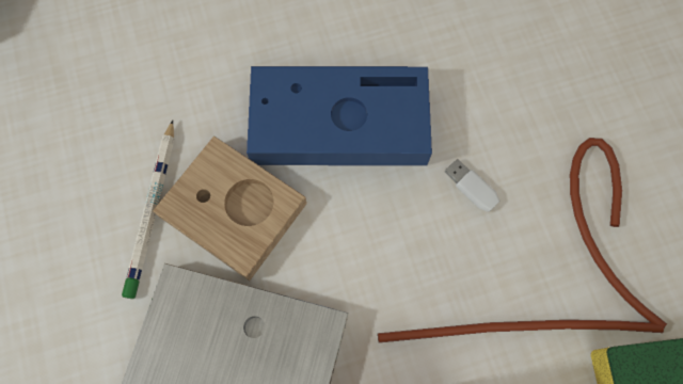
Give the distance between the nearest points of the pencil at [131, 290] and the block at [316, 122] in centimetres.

5

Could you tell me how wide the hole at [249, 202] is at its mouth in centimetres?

3

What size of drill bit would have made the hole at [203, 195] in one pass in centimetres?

1

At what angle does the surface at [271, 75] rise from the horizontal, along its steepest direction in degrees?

0

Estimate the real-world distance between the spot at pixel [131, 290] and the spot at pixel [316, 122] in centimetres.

16

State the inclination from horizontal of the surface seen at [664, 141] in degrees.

0

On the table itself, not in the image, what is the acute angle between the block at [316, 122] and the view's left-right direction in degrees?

0

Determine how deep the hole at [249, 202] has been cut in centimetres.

1

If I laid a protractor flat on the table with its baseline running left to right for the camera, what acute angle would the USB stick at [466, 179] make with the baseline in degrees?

47

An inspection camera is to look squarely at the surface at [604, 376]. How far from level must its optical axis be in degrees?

1

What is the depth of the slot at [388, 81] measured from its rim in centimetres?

1

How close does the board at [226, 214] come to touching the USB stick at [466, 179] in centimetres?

9

